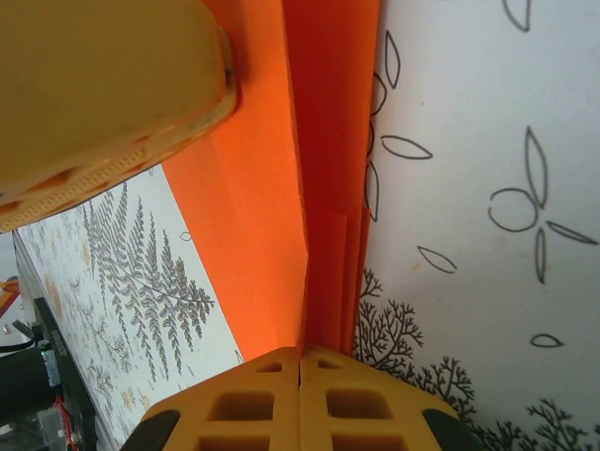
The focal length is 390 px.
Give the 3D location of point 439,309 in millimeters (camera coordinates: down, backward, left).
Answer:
(15, -68, -24)

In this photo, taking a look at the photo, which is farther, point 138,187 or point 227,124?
point 138,187

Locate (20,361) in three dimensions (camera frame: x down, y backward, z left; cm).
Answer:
(13.0, -37.0, 26.8)

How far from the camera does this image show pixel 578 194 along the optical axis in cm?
5.0

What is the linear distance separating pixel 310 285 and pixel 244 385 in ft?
0.08

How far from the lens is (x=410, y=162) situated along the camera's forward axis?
68mm

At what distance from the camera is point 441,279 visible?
0.07 meters

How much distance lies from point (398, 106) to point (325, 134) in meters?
0.02

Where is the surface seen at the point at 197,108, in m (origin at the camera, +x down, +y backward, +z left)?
(-0.018, -0.059, 0.016)

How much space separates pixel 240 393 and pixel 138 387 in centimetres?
17.4

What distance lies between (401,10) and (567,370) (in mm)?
61

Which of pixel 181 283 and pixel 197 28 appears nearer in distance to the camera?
pixel 197 28

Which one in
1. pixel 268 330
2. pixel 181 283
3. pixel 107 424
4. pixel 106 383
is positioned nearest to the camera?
pixel 268 330

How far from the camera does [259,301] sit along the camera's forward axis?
107 millimetres

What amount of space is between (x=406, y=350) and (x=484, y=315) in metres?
0.02

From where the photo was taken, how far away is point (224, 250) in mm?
116

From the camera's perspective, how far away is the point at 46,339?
0.40 m

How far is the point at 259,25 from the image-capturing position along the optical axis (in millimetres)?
71

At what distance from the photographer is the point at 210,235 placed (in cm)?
12.1

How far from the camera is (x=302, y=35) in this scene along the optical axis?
0.07 metres

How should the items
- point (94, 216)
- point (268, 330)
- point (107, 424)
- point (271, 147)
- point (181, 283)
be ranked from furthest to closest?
point (107, 424) > point (94, 216) > point (181, 283) > point (268, 330) > point (271, 147)

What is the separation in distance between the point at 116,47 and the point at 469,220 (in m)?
0.06

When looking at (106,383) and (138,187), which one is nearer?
(138,187)
